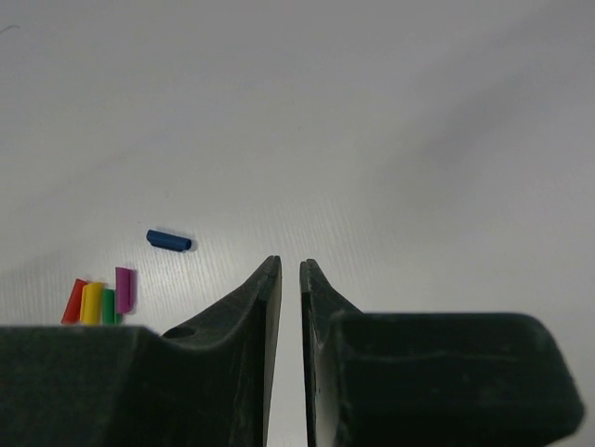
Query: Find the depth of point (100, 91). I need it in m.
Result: 0.399 m.
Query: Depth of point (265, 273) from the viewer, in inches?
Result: 4.9 in.
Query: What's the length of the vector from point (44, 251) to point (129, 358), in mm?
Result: 410 mm.
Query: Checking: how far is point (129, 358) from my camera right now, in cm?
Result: 3.5 cm.
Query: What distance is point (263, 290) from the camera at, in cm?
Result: 10.9 cm.
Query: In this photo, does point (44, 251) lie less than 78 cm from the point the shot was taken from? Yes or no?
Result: Yes.
